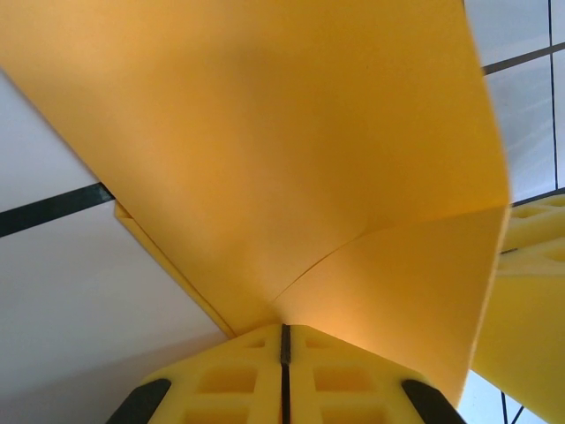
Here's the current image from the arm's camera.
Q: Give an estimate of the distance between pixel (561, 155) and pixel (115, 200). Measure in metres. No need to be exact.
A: about 0.27 m
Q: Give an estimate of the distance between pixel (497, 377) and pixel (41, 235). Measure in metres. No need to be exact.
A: about 0.09 m
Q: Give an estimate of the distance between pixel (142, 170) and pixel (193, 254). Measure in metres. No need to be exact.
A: about 0.02 m
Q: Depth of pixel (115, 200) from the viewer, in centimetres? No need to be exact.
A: about 7 cm
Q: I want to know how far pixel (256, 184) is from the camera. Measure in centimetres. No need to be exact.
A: about 9 cm
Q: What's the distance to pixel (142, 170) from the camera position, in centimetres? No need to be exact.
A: about 7 cm
